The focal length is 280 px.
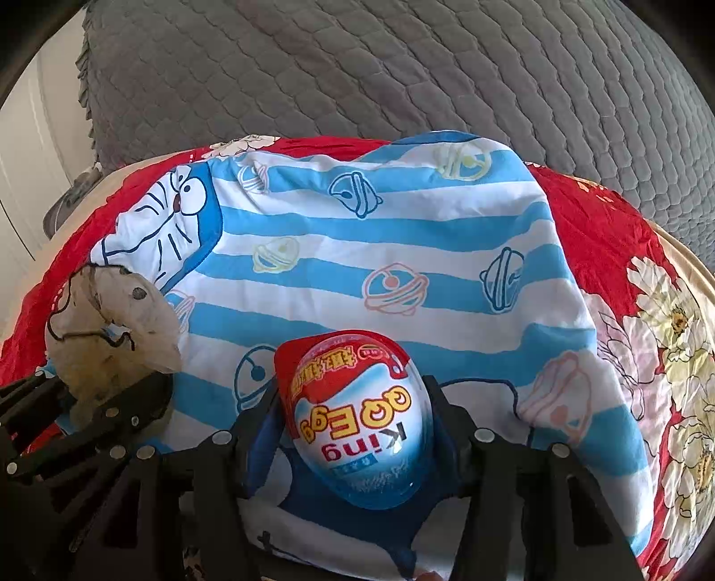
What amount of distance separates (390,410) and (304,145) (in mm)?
314

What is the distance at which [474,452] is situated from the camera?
2.66 inches

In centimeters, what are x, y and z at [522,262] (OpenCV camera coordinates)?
(8.8, -2.6, 12.4)

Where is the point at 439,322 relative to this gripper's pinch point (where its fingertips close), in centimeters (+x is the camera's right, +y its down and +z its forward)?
(4.4, -3.1, 1.1)

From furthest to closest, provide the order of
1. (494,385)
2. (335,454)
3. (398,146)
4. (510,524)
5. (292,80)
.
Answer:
(292,80)
(398,146)
(494,385)
(335,454)
(510,524)

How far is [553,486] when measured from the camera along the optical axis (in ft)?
0.153

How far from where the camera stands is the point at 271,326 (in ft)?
0.466

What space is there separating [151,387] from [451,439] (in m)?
0.135

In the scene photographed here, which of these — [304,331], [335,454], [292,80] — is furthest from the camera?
[292,80]

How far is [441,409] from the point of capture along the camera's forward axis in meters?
0.087

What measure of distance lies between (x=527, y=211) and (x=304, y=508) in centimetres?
19.4

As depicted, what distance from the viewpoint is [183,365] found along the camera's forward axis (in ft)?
0.428

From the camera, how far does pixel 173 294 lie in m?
0.153

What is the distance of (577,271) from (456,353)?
0.132 meters

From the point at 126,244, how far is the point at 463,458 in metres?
0.233

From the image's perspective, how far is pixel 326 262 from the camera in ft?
0.550

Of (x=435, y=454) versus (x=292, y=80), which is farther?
(x=292, y=80)

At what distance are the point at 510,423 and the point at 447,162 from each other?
0.498 ft

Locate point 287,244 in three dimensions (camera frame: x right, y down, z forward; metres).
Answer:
(-0.046, -0.046, 0.179)

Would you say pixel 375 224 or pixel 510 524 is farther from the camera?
pixel 375 224

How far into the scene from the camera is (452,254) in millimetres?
162

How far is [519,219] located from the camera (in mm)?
139

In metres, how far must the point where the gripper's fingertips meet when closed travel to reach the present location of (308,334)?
0.037

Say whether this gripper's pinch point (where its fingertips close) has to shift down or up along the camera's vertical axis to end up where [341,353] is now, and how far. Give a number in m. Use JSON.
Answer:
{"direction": "up", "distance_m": 0.024}

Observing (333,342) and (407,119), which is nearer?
(333,342)

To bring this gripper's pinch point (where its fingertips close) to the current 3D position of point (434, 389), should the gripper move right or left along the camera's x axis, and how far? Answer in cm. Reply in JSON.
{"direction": "right", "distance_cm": 2.9}

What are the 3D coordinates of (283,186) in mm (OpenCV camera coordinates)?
(-53, -94, 184)
